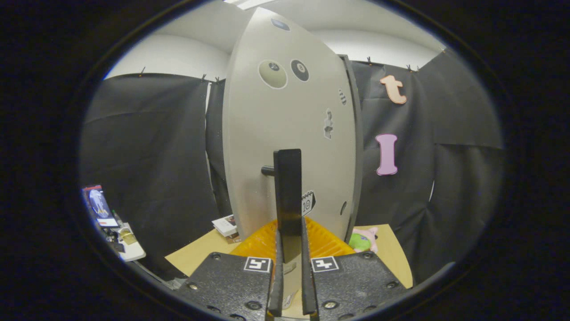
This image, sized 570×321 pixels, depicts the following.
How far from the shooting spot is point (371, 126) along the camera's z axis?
31.25 inches

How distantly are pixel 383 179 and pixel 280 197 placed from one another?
94.9 cm

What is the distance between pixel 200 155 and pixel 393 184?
1.474m

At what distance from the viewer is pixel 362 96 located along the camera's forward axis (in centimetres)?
77.4

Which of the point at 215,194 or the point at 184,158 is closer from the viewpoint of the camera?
the point at 184,158

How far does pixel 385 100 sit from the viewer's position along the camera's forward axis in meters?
0.720

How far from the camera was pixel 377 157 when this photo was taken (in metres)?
0.811

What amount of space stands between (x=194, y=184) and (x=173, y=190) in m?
0.201

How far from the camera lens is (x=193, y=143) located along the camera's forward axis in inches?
38.53

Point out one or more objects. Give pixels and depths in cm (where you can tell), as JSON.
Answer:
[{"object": "black vertical bar handle", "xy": [288, 187]}, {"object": "tan tabletop", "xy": [196, 256]}, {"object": "tablet", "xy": [99, 204]}, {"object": "grey shoe cabinet door", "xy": [285, 134]}, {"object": "orange ribbed tray", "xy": [329, 243], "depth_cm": 9.0}]

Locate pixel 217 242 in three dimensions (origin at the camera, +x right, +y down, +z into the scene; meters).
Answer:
(-0.429, 0.522, 0.687)

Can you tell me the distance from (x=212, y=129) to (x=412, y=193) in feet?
5.463

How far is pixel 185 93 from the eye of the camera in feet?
2.696

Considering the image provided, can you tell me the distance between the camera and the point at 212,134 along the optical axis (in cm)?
108.2

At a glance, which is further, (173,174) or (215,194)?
(215,194)

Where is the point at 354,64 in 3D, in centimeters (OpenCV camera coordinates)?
(48.0, -85.9, 73.2)

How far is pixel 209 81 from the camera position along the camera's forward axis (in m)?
0.985
